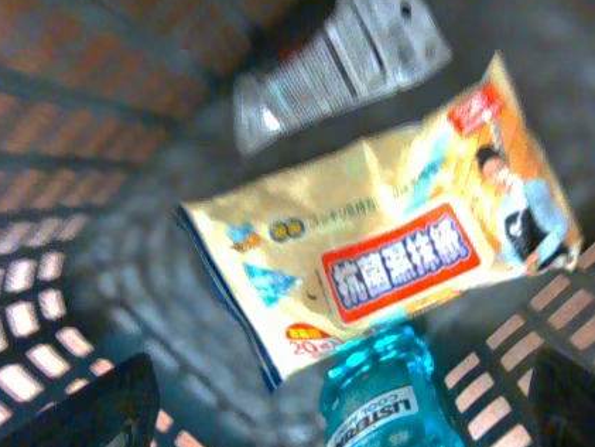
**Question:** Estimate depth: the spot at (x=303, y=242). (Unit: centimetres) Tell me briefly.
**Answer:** 27 cm, roughly.

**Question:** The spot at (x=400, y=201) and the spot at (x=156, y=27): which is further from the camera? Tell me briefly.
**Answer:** Farther: the spot at (x=400, y=201)

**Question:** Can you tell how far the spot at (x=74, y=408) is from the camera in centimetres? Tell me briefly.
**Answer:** The camera is 7 cm from the spot at (x=74, y=408).

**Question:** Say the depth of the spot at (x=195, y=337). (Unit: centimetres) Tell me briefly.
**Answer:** Roughly 33 cm.

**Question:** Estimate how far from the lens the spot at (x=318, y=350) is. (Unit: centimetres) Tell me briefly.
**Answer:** Maybe 28 cm.

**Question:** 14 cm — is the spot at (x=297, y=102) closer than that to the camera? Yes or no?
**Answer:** No.

